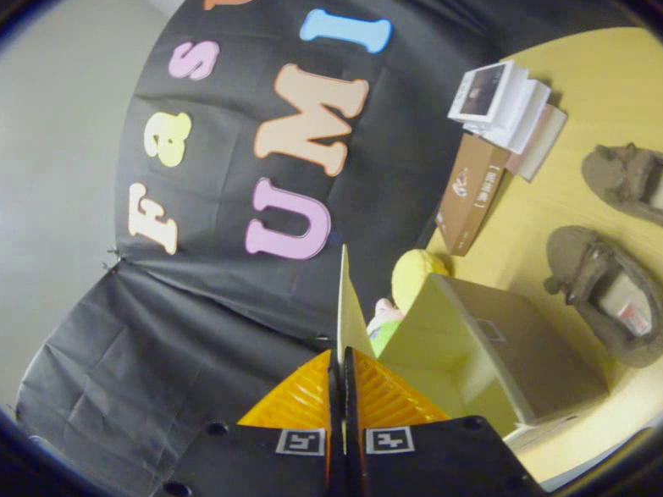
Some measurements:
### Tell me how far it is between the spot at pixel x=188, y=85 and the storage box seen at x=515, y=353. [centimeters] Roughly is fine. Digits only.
120

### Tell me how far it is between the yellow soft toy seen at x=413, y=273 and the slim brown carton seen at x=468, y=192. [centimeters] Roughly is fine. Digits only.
24

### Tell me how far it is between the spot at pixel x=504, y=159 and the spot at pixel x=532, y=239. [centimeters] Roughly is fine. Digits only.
18

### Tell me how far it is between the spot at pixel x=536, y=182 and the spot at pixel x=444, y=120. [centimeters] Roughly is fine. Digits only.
50

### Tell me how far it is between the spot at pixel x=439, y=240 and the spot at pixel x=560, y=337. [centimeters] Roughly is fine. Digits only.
52

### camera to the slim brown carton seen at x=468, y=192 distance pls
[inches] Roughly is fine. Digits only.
20

